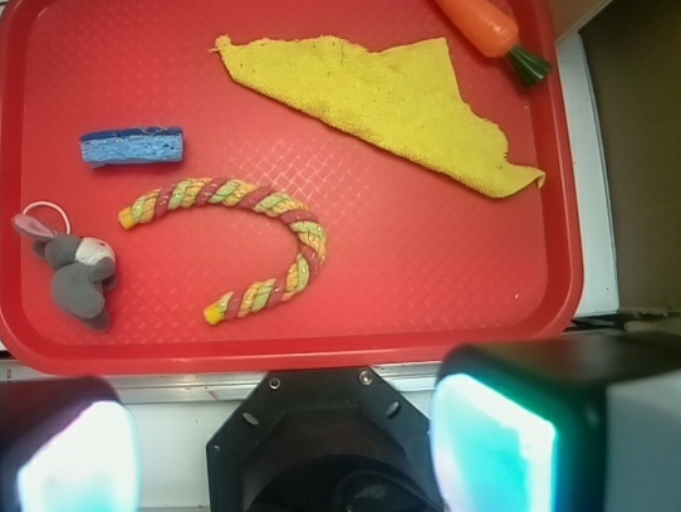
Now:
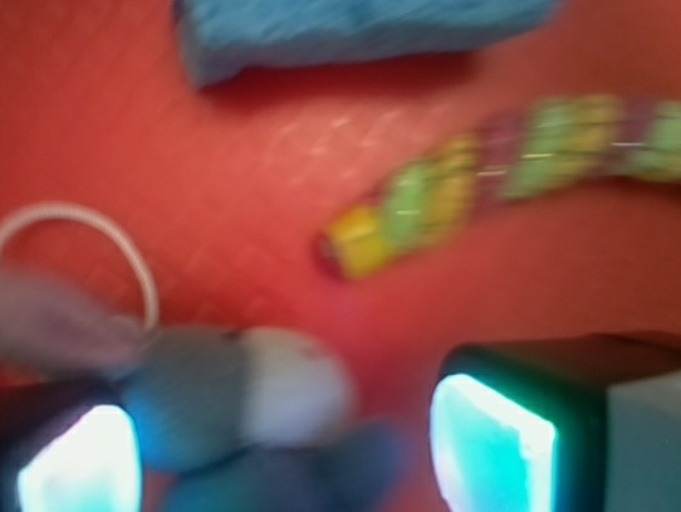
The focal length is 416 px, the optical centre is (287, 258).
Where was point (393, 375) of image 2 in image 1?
[143, 265]
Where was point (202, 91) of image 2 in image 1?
[93, 169]
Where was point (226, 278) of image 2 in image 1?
[93, 228]
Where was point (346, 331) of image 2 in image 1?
[129, 248]
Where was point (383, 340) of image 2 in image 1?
[141, 252]
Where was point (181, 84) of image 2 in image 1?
[87, 166]
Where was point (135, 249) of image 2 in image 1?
[66, 216]
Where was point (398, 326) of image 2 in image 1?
[146, 248]
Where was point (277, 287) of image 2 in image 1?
[108, 232]
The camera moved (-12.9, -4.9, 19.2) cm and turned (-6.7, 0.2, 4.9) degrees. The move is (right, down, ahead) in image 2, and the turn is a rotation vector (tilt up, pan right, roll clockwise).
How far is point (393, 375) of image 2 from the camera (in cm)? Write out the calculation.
Match in image 1: (143, 265)
Lens distortion: small
Corrected for the turn = (143, 265) rotated by (6.7, -0.2, -4.9) degrees = (140, 229)
Parallax in x = 140 − 393 = -253 px
Pixels from centre = 140 − 287 = -147 px
Depth = (focal length × move right − pixels from centre × move ahead) / parallax = (416 × (-12.9) − (-147) × 19.2) / (-253) = (-5366.4 − (-2822.4)) / (-253) = -2544 / (-253) = 10.1 cm
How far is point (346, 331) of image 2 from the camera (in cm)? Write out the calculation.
Match in image 1: (129, 248)
Lens distortion: small
Corrected for the turn = (129, 248) rotated by (6.7, -0.2, -4.9) degrees = (124, 213)
Parallax in x = 124 − 346 = -222 px
Pixels from centre = 124 − 287 = -163 px
Depth = (focal length × move right − pixels from centre × move ahead) / parallax = (416 × (-12.9) − (-163) × 19.2) / (-222) = (-5366.4 − (-3129.6)) / (-222) = -2236.8 / (-222) = 10.1 cm
